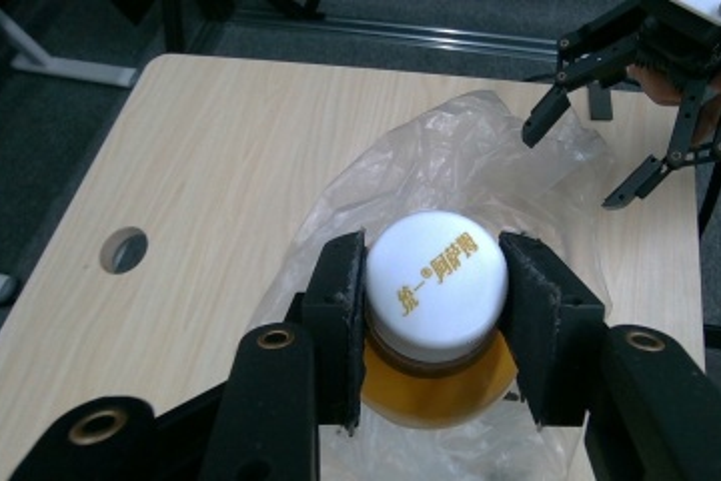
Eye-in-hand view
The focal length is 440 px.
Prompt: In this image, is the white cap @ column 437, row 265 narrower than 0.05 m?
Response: Yes

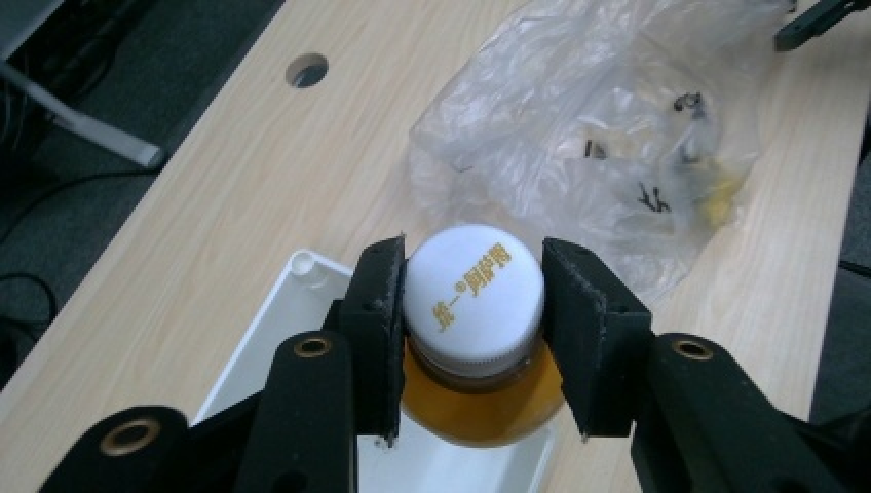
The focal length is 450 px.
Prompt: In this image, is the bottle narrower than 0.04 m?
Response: Yes

